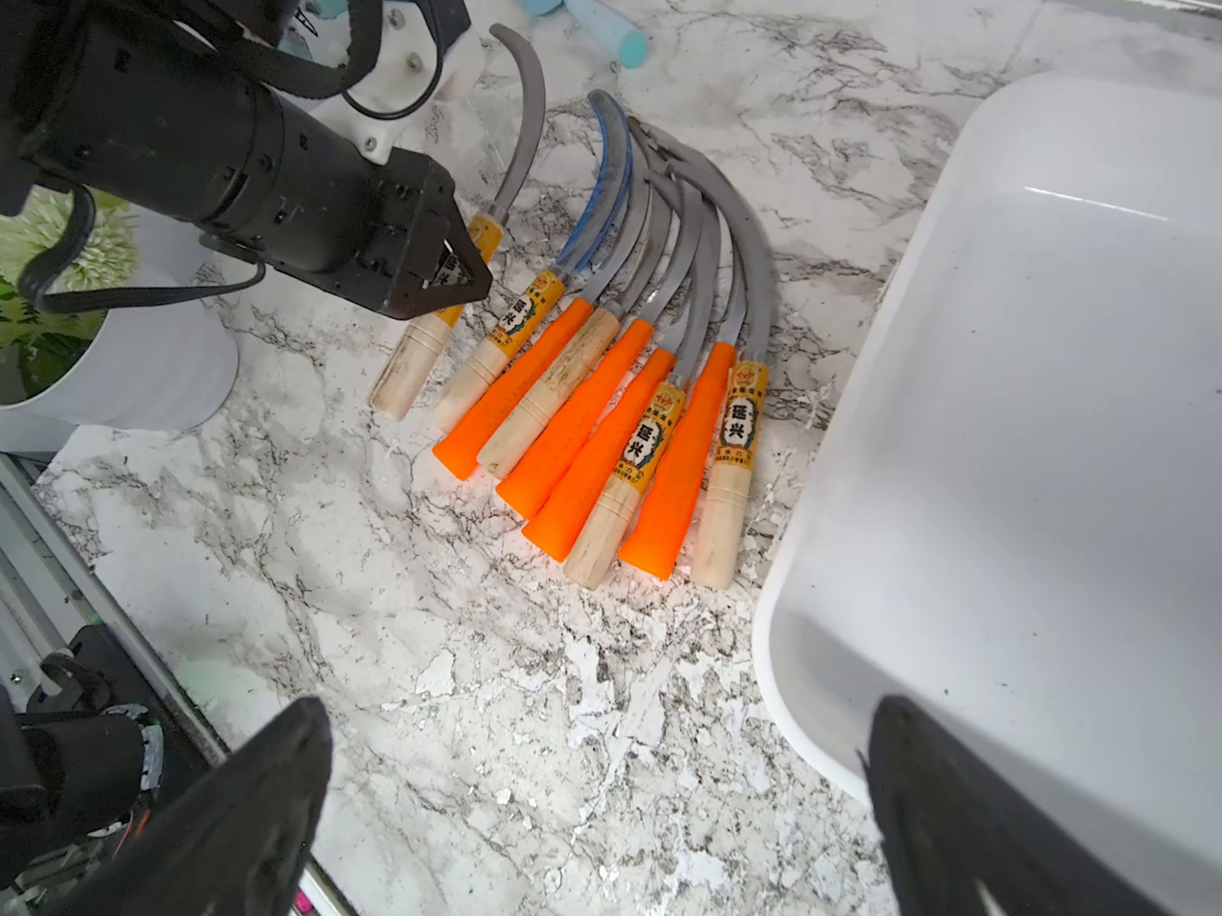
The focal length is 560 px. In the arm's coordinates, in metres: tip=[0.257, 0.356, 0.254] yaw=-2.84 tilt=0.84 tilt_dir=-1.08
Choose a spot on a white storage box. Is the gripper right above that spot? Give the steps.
White storage box: at (1080, 437)
Spot straight below the gripper: (676, 667)
Error right in the image: about 0.222 m
Error up in the image: about 0.109 m
Image right, in the arm's axes = (cos(yaw), sin(yaw)) = (cos(-2.84), sin(-2.84)) = (-0.955, -0.297)
Image up, in the arm's axes = (-sin(yaw), cos(yaw)) = (0.297, -0.955)
Move = error right * image right + error up * image up = 0.222 * (-0.955, -0.297) + 0.109 * (0.297, -0.955) = (-0.180, -0.170) m
Goal = tip + move = (0.257, 0.356) + (-0.180, -0.170) = (0.077, 0.186) m
Distance to move = sqrt((-0.180)^2 + (-0.170)^2) = 0.248 m
Lined up (within 0.02 m)? 0.248 >= 0.02, so no
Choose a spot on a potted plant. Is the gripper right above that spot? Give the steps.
Potted plant: at (144, 364)
Spot straight below the gripper: (676, 667)
Error right in the image: about -0.342 m
Error up in the image: about 0.173 m
Image right, in the arm's axes = (cos(yaw), sin(yaw)) = (cos(-2.84), sin(-2.84)) = (-0.955, -0.297)
Image up, in the arm's axes = (-sin(yaw), cos(yaw)) = (0.297, -0.955)
Move = error right * image right + error up * image up = -0.342 * (-0.955, -0.297) + 0.173 * (0.297, -0.955) = (0.378, -0.064) m
Goal = tip + move = (0.257, 0.356) + (0.378, -0.064) = (0.635, 0.292) m
Distance to move = sqrt(0.378^2 + (-0.064)^2) = 0.383 m
Lined up (within 0.02 m)? 0.383 >= 0.02, so no
